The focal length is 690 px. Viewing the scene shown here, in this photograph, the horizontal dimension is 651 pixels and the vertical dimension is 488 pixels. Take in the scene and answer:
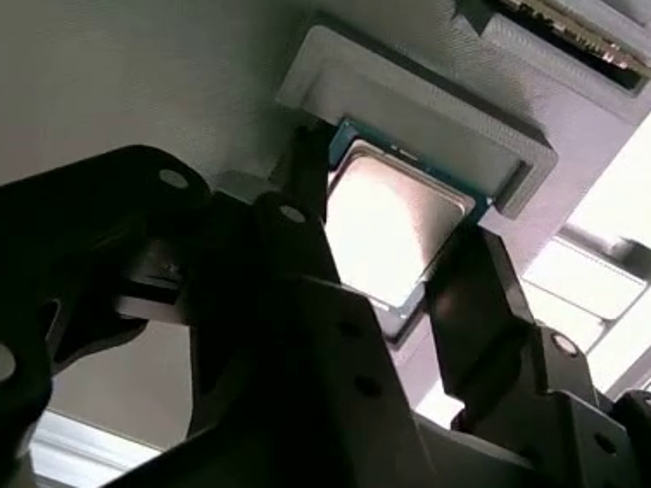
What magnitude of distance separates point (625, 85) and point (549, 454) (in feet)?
0.23

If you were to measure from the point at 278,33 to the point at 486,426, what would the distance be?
8.8 cm

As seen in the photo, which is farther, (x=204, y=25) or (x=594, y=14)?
(x=204, y=25)

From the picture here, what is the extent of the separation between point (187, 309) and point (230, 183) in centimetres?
5.2

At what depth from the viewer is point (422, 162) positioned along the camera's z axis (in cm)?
14.6

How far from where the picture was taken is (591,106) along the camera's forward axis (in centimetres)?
14.8

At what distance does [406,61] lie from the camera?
5.57 inches

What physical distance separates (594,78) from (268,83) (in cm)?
6.6

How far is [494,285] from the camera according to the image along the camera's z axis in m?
0.13

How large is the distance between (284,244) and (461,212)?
0.06 metres

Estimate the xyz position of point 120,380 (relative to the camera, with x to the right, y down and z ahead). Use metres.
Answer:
(-0.058, 0.038, 0.192)

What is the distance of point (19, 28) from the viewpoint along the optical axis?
0.470 ft

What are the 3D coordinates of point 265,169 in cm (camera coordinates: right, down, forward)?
(-1.4, -1.7, 15.8)

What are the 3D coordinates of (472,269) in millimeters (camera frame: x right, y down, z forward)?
(31, 6, 145)

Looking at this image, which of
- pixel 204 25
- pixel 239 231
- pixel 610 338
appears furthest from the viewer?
pixel 610 338

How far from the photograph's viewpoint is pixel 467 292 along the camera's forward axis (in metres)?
0.14

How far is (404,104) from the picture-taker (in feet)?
0.46

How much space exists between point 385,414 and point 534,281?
0.11 meters

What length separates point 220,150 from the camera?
0.512ft

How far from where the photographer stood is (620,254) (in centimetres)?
17.7

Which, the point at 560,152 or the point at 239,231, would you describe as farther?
the point at 560,152

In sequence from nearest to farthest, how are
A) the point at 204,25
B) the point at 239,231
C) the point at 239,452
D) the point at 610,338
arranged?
1. the point at 239,452
2. the point at 239,231
3. the point at 204,25
4. the point at 610,338

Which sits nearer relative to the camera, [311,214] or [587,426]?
[587,426]
